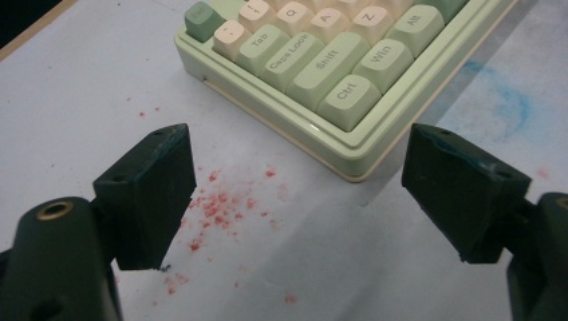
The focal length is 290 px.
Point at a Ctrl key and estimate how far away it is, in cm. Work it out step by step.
Pixel: (354, 96)
Endpoints: (331, 122), (367, 81)
Size in pixels = √((367 - 331)² + (122 - 81)²) = 55 px
Physical size ≈ 2.2 cm
Distance = focal length · physical size / size in pixels = 290 · 2.2 / 55 = 11.6 cm
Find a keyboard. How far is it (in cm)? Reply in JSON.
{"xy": [334, 67], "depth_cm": 12.6}
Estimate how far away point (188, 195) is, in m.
0.099
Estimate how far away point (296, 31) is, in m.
0.148
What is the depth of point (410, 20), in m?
0.128
